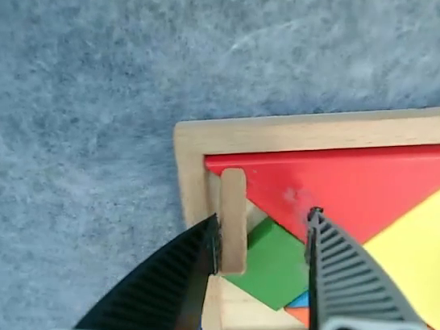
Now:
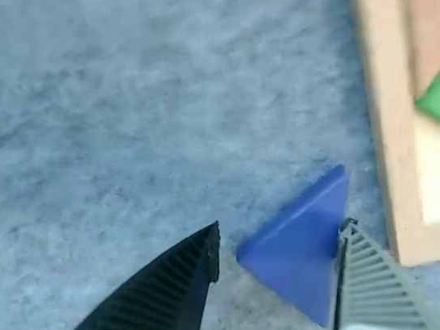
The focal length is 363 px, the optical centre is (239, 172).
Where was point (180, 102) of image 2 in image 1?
[58, 215]
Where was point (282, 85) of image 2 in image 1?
[134, 223]
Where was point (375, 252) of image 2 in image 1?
on the gripper
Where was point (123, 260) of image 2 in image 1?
[1, 298]
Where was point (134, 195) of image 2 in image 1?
[15, 261]
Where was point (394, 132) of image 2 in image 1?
hidden
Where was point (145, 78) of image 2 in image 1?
[35, 196]
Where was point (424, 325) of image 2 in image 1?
on the gripper
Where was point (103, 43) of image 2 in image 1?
[7, 169]
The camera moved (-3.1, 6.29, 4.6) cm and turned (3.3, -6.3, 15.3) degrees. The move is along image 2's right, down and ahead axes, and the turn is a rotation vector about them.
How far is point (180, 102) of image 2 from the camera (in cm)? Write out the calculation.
In image 1: (58, 215)
Lens distortion: small
Without the rotation = (58, 215) rotated by (-3.3, 6.3, -15.3) degrees = (123, 273)
Shift in y = 273 − 102 = 171 px
Pixels from centre = 273 − 172 = 101 px
Depth = (focal length × move down − pixels from centre × move ahead) ÷ shift = (363 × 6.29 − 101 × 4.6) ÷ 171 = (2283.27 − 464.6) ÷ 171 = 1818.67 ÷ 171 = 10.6 cm
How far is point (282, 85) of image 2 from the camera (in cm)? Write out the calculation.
In image 1: (134, 223)
Lens distortion: small
Without the rotation = (134, 223) rotated by (-3.3, 6.3, -15.3) degrees = (194, 263)
Shift in y = 263 − 85 = 178 px
Pixels from centre = 263 − 172 = 91 px
Depth = (focal length × move down − pixels from centre × move ahead) ÷ shift = (363 × 6.29 − 91 × 4.6) ÷ 178 = (2283.27 − 418.6) ÷ 178 = 1864.67 ÷ 178 = 10.5 cm
